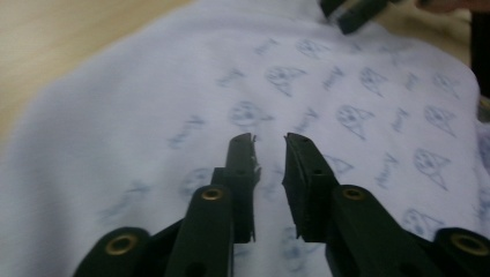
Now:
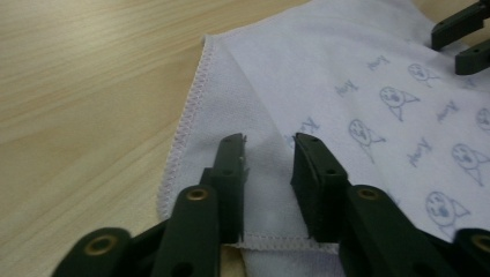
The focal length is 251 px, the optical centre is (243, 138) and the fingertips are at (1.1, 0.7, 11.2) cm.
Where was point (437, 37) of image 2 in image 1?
[325, 7]
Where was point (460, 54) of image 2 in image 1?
[341, 17]
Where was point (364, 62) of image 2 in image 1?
[251, 49]
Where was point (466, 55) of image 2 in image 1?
[346, 18]
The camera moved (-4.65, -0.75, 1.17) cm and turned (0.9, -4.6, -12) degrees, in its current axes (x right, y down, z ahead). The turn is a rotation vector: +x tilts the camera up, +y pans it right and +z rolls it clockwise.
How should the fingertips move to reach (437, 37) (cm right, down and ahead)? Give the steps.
In image 1: (325, 7)
Lens distortion: small
Corrected for the turn = (325, 7) rotated by (-0.9, 4.6, 12) degrees = (373, 30)
Disparity in x = 373 - 437 = -64 px
Pixels from centre = 373 - 243 = 130 px
Depth = (focal length * move right - pixels from centre * move ahead) / disparity = (251 * (-4.65) - 130 * 1.17) / (-64) = (-1167.15 - 152.1) / (-64) = -1319.25 / (-64) = 20.6 cm
Right of the camera ~ 16.1 cm
Down from the camera ~ -8.4 cm
Offset = (right, down, depth) - fingertips = (16.1, -8.4, 20.6) - (1.1, 0.7, 11.2) = (15.0, -9.1, 9.4) cm
Between the fingers? no
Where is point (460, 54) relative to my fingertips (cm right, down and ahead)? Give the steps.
In image 1: (341, 17)
Lens distortion: small
Corrected for the turn = (341, 17) rotated by (-0.9, 4.6, 12) degrees = (388, 43)
Disparity in x = 388 - 460 = -72 px
Pixels from centre = 388 - 243 = 145 px
Depth = (focal length * move right - pixels from centre * move ahead) / disparity = (251 * (-4.65) - 145 * 1.17) / (-72) = (-1167.15 - 169.65) / (-72) = -1336.8 / (-72) = 18.6 cm
Right of the camera = (x - centre x) * depth / focal length = (460 - 243) * 18.6 / 251 = 16.1 cm
Down from the camera = (y - centre y) * depth / focal length = (54 - 138) * 18.6 / 251 = -6.2 cm
Offset = (right, down, depth) - fingertips = (16.1, -6.2, 18.6) - (1.1, 0.7, 11.2) = (15.0, -6.9, 7.4) cm
Between the fingers? no
